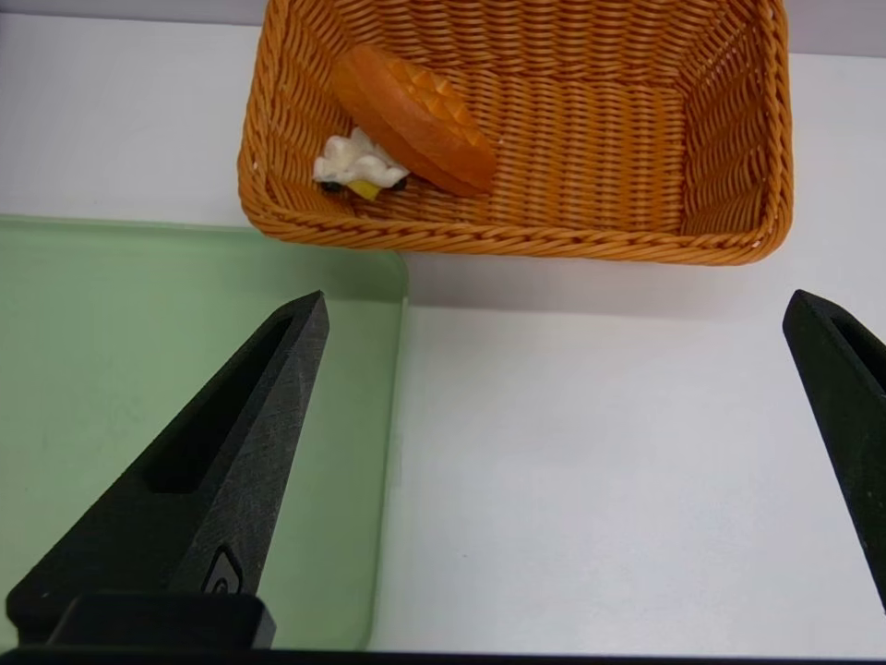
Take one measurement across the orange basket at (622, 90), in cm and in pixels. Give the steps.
Physical size: about 29.7 cm
Opposite edges: (244, 132), (790, 132)
Size in the image = 790 - 244 = 546 px
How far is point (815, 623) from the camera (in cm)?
34.6
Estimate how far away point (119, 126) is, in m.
0.423
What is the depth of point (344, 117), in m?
0.402
